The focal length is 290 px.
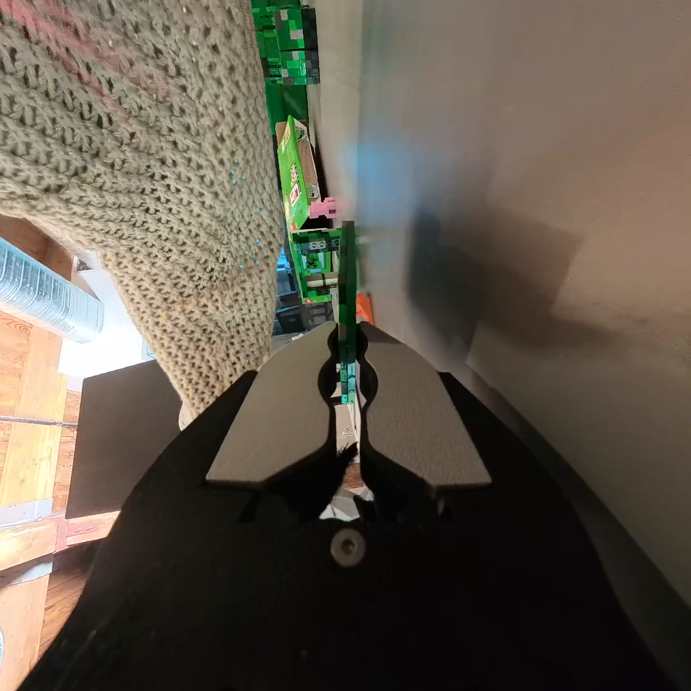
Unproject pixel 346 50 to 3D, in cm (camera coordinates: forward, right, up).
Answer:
(22.4, 0.1, 22.8)

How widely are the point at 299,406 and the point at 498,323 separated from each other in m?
0.065

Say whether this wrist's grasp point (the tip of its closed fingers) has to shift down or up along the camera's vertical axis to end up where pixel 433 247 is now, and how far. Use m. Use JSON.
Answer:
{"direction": "up", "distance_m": 0.034}

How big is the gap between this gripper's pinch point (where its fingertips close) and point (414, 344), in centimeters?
4.9

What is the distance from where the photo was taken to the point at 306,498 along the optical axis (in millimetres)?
73

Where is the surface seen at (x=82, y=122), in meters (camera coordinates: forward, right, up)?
(0.092, -0.083, 0.070)

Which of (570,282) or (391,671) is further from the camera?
(570,282)

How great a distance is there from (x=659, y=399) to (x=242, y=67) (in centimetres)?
15.6

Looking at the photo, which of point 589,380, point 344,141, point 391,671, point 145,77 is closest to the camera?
point 391,671

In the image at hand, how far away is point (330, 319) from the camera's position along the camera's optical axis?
13.329 feet

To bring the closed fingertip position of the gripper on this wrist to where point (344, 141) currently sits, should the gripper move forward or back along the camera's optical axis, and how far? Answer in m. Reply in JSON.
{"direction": "forward", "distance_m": 0.149}

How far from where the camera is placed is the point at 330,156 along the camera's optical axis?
1.277 feet

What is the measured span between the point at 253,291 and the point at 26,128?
86 mm

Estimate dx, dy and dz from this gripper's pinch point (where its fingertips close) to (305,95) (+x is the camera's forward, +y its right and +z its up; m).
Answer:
(0.458, -0.084, 0.510)

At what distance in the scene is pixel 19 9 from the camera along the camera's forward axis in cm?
7.6

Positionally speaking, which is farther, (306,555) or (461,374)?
(461,374)

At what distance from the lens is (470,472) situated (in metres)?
0.066

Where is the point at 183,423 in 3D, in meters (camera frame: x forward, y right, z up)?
(0.535, -0.300, -0.143)

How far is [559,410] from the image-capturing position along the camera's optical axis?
7.1cm

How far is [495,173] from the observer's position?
8.1 cm

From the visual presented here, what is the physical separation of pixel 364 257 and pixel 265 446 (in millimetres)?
234

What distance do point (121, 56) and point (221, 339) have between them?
0.105 metres

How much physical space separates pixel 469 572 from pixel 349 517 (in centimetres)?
22.0

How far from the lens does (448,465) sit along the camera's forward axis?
67 mm

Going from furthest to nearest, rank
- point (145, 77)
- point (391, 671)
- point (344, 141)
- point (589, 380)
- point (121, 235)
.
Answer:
point (344, 141), point (121, 235), point (145, 77), point (589, 380), point (391, 671)

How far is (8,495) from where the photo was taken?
7.564 ft

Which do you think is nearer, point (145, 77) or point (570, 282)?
point (570, 282)
